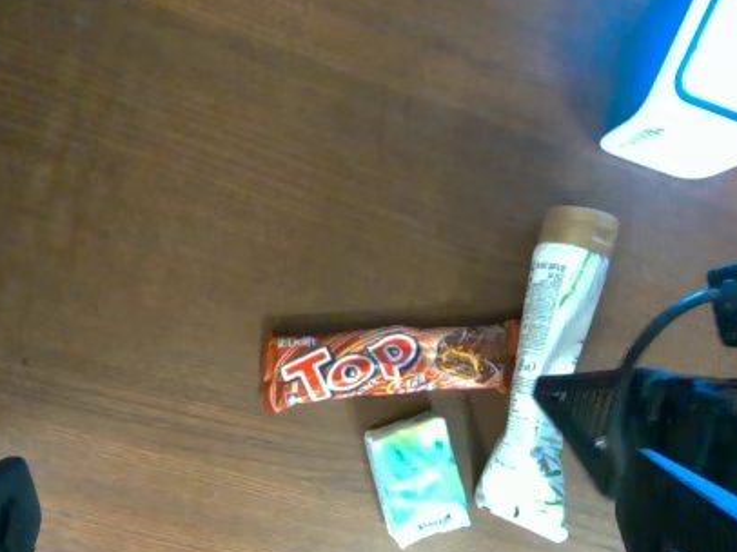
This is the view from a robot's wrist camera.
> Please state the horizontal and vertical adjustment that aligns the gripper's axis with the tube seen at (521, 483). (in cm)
right by 12.1, down by 21.0
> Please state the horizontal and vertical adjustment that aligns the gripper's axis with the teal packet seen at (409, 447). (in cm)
right by 5.1, down by 19.9
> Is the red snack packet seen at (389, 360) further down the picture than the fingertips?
no
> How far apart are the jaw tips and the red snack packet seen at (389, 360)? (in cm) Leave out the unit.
29.8
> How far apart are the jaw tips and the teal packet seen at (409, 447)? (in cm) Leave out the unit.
30.8
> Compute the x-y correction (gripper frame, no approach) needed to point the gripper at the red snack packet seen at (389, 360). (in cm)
right by 3.7, down by 14.7
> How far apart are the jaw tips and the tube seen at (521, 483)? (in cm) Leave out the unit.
32.0
